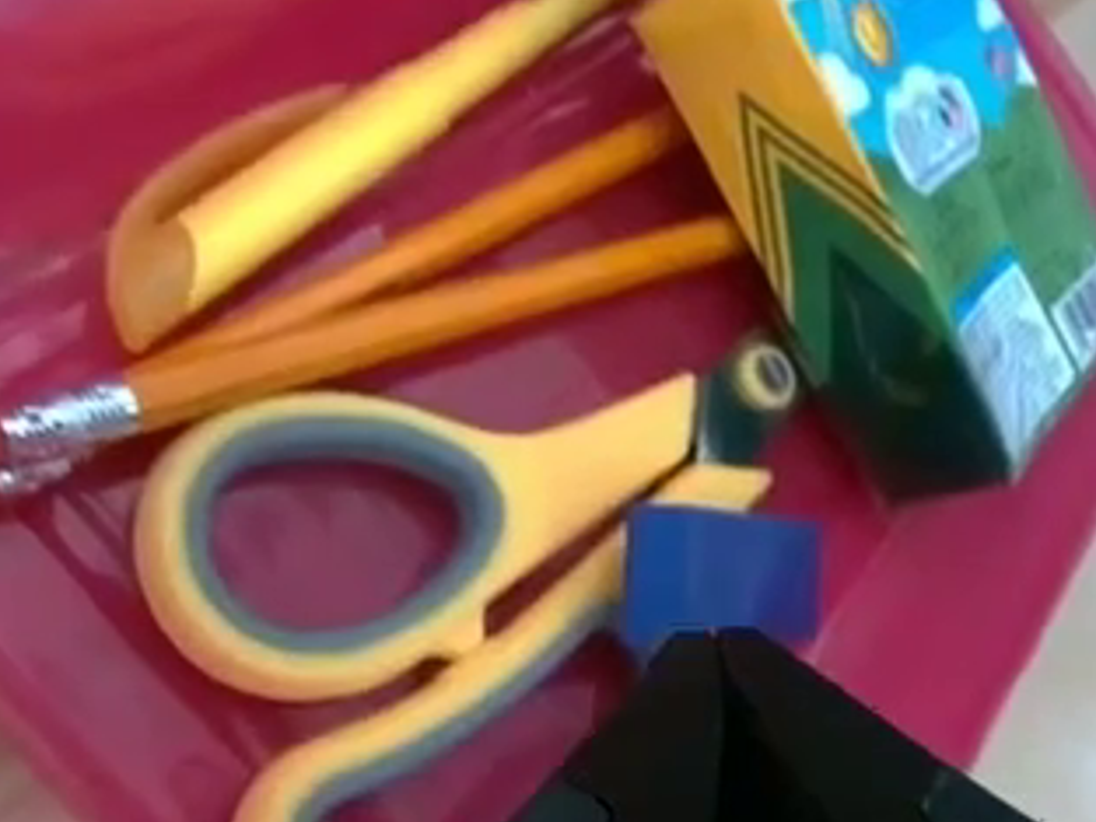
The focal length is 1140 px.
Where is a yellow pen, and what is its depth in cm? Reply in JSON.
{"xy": [253, 215], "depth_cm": 14.7}
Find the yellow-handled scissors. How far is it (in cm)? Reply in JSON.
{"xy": [667, 449], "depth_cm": 17.6}
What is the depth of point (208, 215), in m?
0.144
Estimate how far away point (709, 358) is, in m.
0.195
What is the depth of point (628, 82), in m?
0.206
